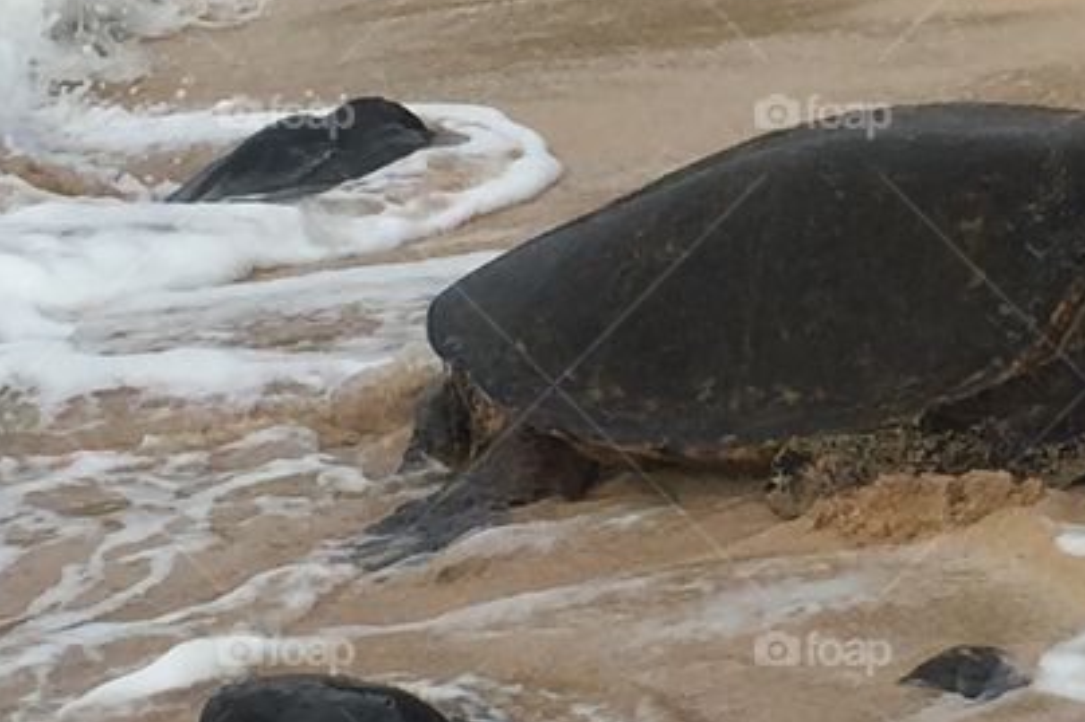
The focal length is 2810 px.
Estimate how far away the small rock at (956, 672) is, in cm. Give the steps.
Endpoints: (898, 682), (1029, 682)
Physical size ≈ 15.8 cm
Size in pixels = 1029 − 898 = 131 px
Depth = focal length × physical size / size in pixels = 2810 × 15.8 / 131 = 338.9 cm
